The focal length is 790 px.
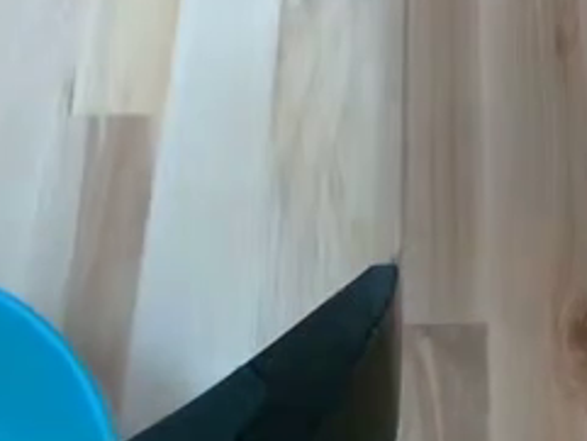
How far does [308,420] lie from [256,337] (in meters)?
0.24

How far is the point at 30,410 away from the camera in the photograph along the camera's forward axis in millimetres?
275

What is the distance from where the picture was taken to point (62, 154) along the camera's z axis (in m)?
0.33

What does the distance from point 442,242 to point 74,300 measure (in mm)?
139

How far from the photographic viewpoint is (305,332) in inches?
3.30

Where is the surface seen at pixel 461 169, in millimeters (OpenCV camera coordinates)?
(68, -20, 311)

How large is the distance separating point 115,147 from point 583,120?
19.1 centimetres

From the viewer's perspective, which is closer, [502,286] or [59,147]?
[502,286]

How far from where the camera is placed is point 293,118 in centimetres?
32.7

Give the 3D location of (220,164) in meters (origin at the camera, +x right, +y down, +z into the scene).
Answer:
(-0.028, -0.023, 0.325)

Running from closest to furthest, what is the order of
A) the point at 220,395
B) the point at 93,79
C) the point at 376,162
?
the point at 220,395 < the point at 376,162 < the point at 93,79

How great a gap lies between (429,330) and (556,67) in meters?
0.12

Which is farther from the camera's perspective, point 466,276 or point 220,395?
point 466,276

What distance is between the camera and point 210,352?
0.30 m

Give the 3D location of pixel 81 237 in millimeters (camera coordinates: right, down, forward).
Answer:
(-79, 6, 322)

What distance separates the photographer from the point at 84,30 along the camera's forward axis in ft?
1.15

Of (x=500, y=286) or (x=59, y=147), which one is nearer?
(x=500, y=286)

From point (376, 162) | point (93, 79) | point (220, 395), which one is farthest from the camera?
point (93, 79)

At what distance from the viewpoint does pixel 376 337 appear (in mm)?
83

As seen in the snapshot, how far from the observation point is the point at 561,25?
0.33 meters

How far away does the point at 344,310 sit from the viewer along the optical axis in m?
0.09

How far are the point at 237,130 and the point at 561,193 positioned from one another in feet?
0.44

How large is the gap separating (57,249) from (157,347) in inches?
2.20
